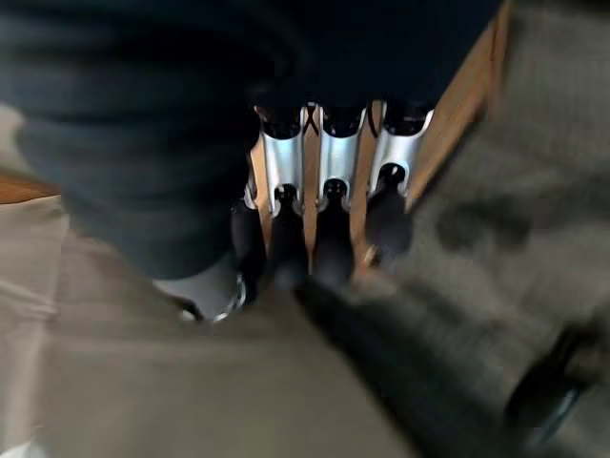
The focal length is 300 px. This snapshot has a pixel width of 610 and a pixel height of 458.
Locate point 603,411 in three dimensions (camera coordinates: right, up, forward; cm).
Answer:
(51.0, -27.3, 47.6)

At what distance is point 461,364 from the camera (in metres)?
0.589

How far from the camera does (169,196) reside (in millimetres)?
63

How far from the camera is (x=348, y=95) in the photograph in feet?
0.241

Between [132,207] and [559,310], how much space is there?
0.703 m

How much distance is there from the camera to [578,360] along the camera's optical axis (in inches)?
19.38

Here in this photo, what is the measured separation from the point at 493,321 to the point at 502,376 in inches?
3.88

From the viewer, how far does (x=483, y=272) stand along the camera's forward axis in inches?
23.87

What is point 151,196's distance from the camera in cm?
6.2

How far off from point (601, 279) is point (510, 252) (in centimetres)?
13.8

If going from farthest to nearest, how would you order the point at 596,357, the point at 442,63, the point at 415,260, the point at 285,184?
1. the point at 415,260
2. the point at 596,357
3. the point at 285,184
4. the point at 442,63

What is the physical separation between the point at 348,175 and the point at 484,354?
0.618 meters

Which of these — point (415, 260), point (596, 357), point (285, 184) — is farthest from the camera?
point (415, 260)

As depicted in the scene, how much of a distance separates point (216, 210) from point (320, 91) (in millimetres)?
37

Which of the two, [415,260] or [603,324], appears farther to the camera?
[415,260]

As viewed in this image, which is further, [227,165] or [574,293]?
[574,293]

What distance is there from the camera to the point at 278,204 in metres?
0.128

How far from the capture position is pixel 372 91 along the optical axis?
7.4 cm

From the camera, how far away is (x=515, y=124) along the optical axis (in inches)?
24.72

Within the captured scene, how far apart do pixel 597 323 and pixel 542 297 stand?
0.082 metres

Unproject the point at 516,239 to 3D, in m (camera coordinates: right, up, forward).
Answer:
(0.440, 0.009, 0.590)

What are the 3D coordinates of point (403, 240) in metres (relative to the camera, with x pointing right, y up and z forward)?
(0.042, 0.001, 0.112)

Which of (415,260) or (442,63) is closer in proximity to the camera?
(442,63)
